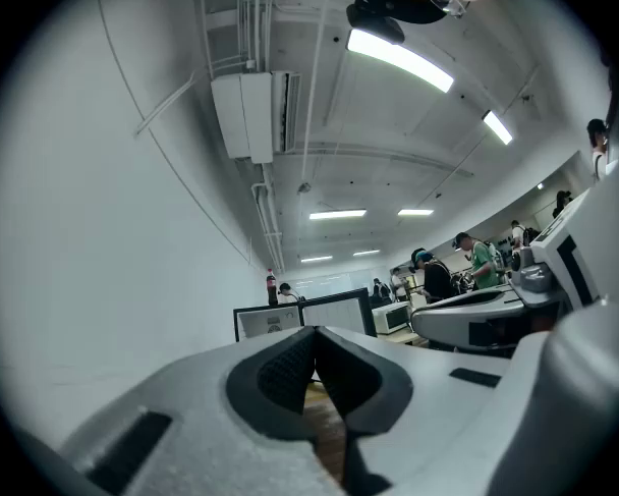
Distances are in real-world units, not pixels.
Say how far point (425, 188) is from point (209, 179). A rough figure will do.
roughly 5.10 meters
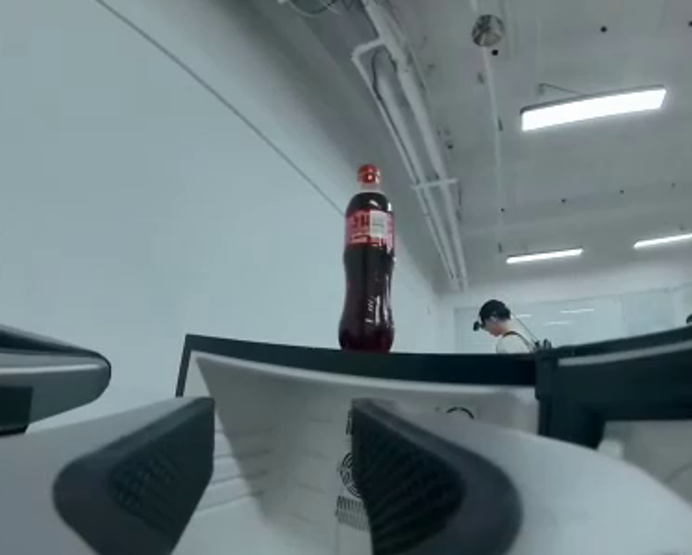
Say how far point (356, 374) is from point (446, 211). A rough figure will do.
roughly 3.01 meters
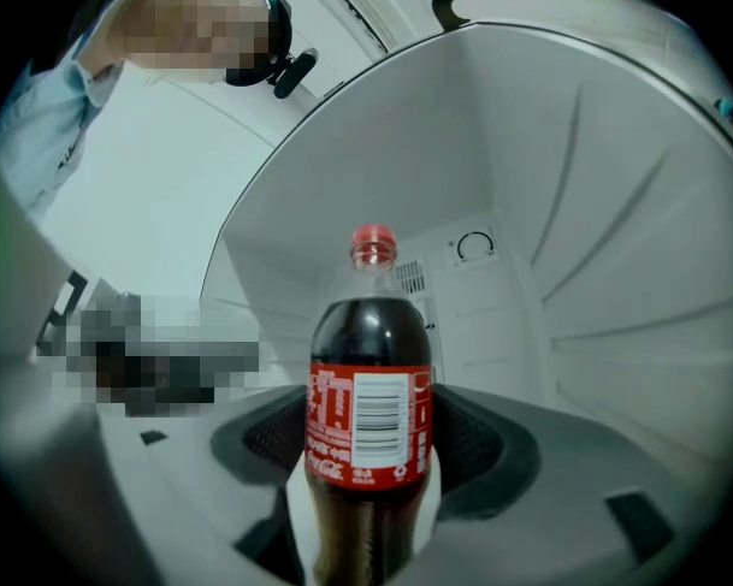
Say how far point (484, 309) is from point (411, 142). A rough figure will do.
roughly 0.20 meters
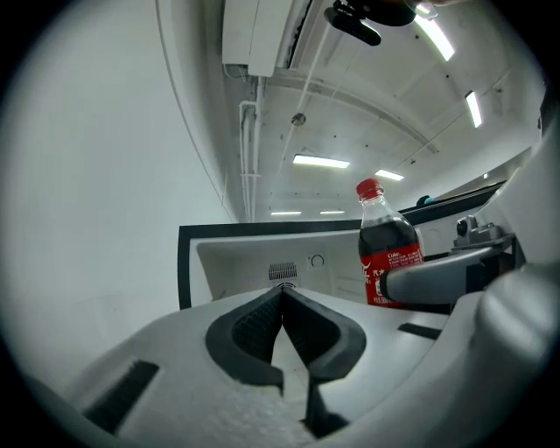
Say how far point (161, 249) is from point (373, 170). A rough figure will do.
roughly 5.42 meters
